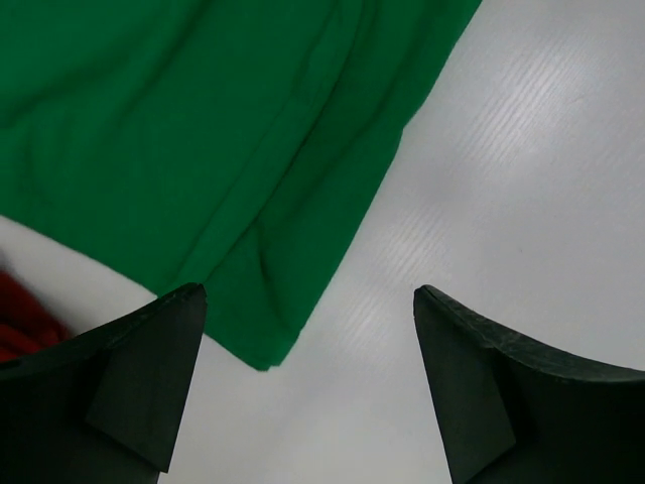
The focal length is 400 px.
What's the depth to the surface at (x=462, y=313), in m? ~0.110 meters.
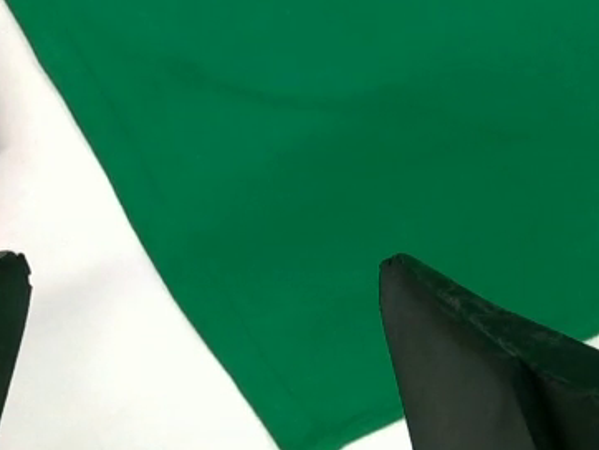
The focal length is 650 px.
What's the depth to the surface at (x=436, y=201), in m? ~0.287 meters.
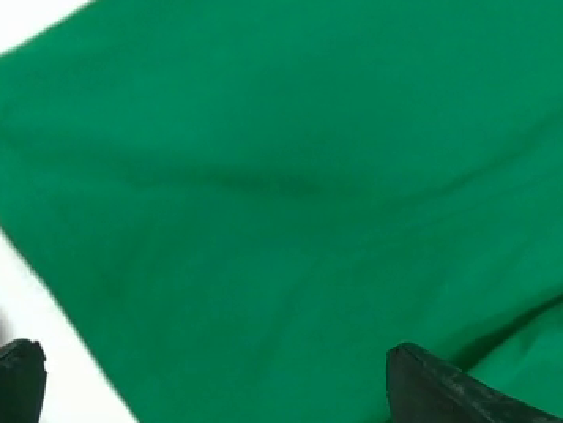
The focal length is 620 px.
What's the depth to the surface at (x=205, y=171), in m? ~0.253 meters.
